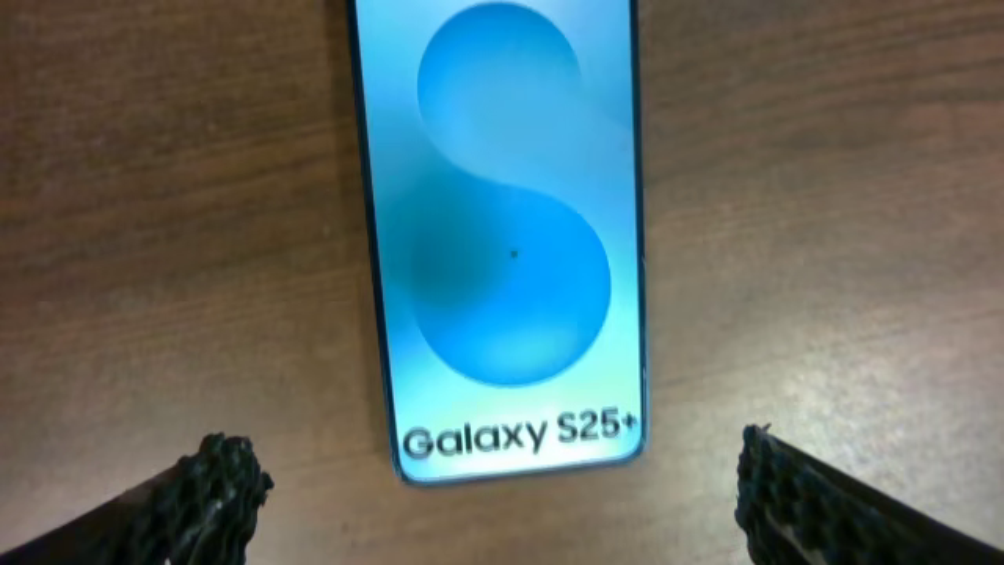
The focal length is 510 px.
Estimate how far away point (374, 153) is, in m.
0.134
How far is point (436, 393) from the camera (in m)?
0.143
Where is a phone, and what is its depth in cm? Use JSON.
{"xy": [499, 148], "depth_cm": 13.8}
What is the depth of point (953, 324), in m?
0.171
